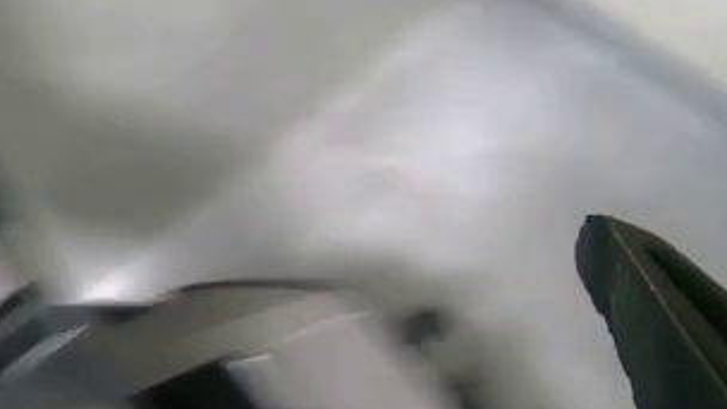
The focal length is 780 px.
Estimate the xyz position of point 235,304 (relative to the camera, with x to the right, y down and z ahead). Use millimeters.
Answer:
(-111, 87, 665)

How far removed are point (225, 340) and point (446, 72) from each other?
0.48 m

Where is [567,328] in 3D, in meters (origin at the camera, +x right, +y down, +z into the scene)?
(0.199, 0.125, 0.817)

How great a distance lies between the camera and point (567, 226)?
867mm

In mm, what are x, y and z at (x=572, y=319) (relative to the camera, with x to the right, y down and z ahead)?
(204, 116, 820)

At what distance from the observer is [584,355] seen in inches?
31.44

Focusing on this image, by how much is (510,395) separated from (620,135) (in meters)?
0.30

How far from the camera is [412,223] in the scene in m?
0.92

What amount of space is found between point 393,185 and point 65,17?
431 mm

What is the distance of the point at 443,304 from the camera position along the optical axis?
866mm

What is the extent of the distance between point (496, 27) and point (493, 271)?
31.3 cm

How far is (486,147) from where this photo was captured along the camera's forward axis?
0.93m

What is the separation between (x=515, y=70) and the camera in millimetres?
968

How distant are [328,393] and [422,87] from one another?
1.551 feet

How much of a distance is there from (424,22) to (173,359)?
51.6cm

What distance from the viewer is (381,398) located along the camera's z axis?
630 millimetres

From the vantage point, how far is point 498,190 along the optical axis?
35.68 inches

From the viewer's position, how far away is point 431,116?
971 millimetres
